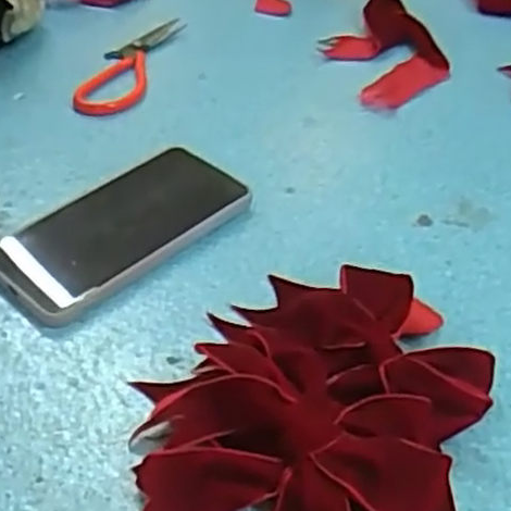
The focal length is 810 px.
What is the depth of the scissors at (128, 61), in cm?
67.3
